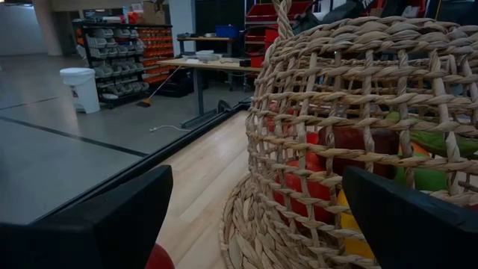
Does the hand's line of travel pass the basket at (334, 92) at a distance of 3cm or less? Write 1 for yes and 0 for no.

0

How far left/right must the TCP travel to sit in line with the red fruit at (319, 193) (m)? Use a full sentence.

The sideways correction needed to align the end effector with the red fruit at (319, 193) is 0.056m to the right.

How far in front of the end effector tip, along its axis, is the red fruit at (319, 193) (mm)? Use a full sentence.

In the pointing direction, the distance still to close between the jaws and the red fruit at (319, 193) is 80mm.

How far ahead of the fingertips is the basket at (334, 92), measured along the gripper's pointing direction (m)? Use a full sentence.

Along the tool axis, the basket at (334, 92) sits beyond the tool tip by 0.091m.

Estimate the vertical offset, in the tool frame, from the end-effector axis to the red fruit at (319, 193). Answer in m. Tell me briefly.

You'd move 0.061m down.

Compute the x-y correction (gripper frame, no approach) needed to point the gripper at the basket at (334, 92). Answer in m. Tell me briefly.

Move the gripper 0.062m to the right and 0.023m up.

